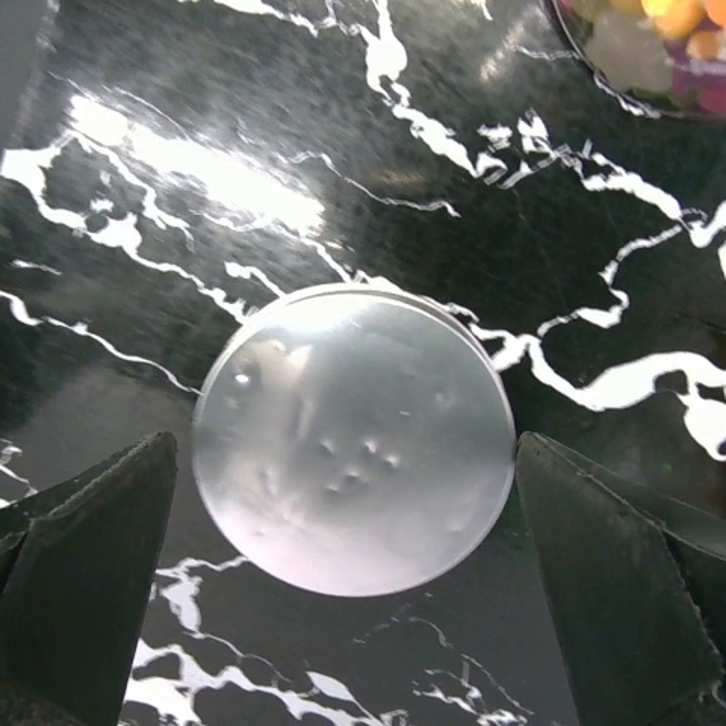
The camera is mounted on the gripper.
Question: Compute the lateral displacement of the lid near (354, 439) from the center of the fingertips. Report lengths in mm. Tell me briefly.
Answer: About 3 millimeters to the right.

